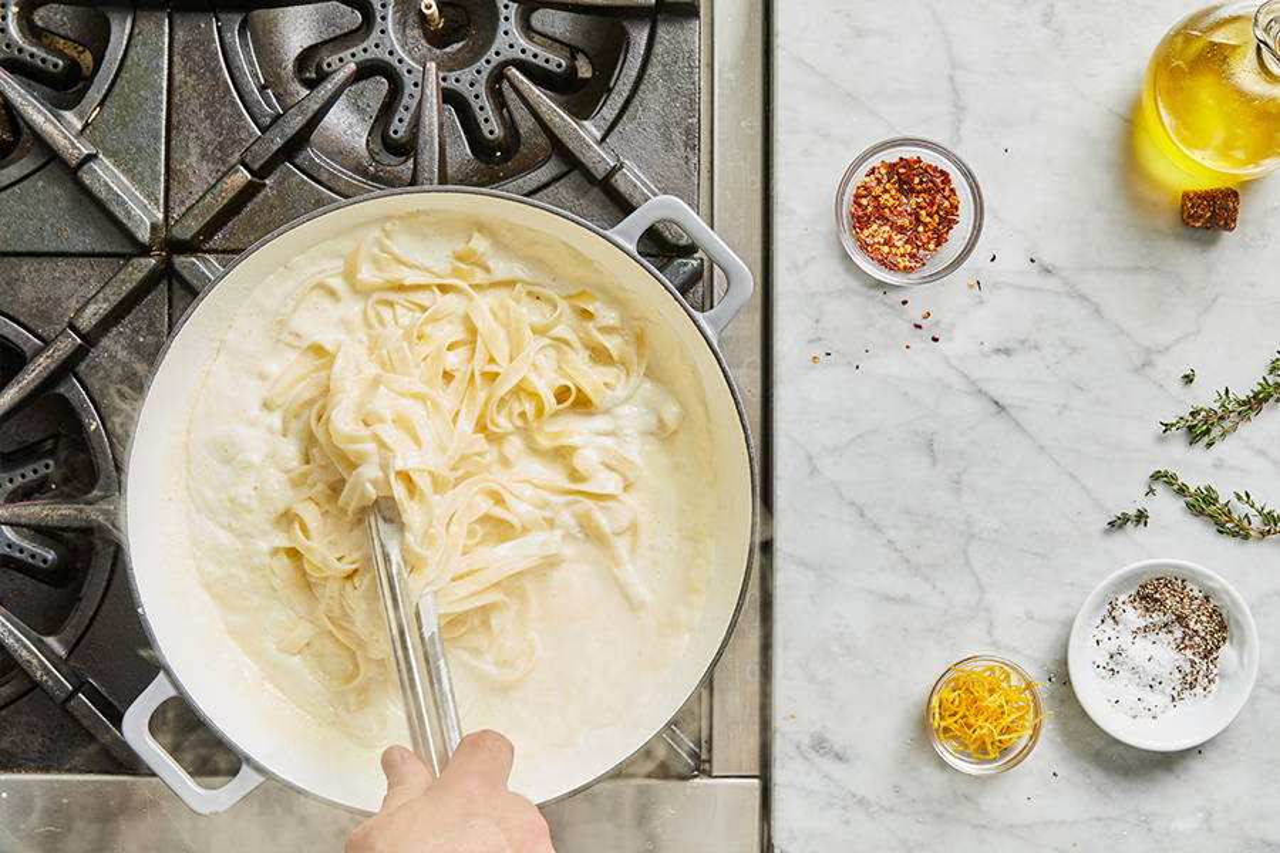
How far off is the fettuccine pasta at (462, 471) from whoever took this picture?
~83.4 cm
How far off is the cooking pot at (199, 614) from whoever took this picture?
~85.0 cm
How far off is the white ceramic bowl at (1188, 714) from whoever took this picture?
~86.7 cm
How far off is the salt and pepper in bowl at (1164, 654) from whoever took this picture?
~86.4 cm
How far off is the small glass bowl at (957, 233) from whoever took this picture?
~86.6 cm
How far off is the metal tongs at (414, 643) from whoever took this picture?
~79.3 cm
